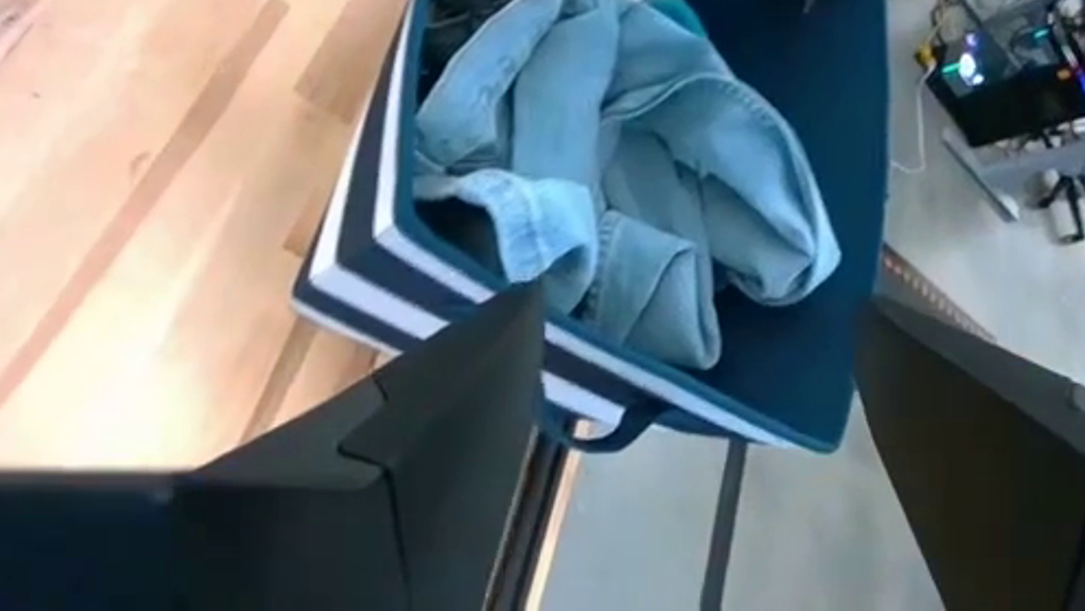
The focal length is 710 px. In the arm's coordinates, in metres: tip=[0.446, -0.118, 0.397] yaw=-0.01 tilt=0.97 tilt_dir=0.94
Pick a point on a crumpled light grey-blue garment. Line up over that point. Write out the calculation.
Crumpled light grey-blue garment: pixel (626, 152)
Spot straight below the gripper: (176, 450)
Error right in the picture ≈ 0.179 m
Error up in the picture ≈ 0.176 m
Picture right, in the arm's axes = (cos(yaw), sin(yaw)) = (cos(-0.01), sin(-0.01)) = (1.000, -0.010)
Picture up, in the arm's axes = (-sin(yaw), cos(yaw)) = (0.010, 1.000)
Move = error right × picture right + error up × picture up = 0.179 × (1.000, -0.010) + 0.176 × (0.010, 1.000) = (0.181, 0.174) m
Target = tip + move = (0.446, -0.118) + (0.181, 0.174) = (0.627, 0.056) m
Distance to move = √(0.181² + 0.174²) = 0.251 m
Lined up before the move (within 0.02 m)? 0.251 ≥ 0.02, so no
